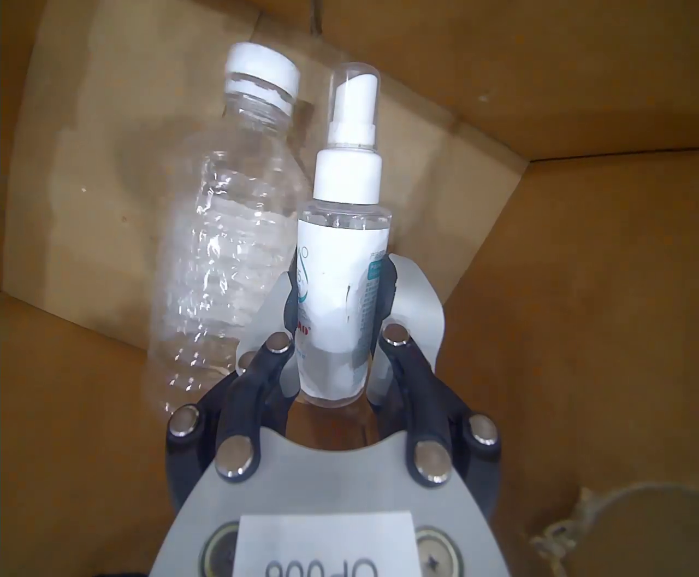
Prompt: What's the depth of the spot at (343, 306) in this frame? No need to be exact.
Response: 11 cm

Prompt: Of the spot at (485, 315) and the spot at (551, 477), which has the smaller depth?
Response: the spot at (551, 477)

Prompt: Estimate how far from the lens the spot at (450, 377) is. No need to be exact.
Response: 14 cm

Prompt: Along the viewing direction, how far away is the spot at (522, 484)? No need to be exact.
Response: 8 cm

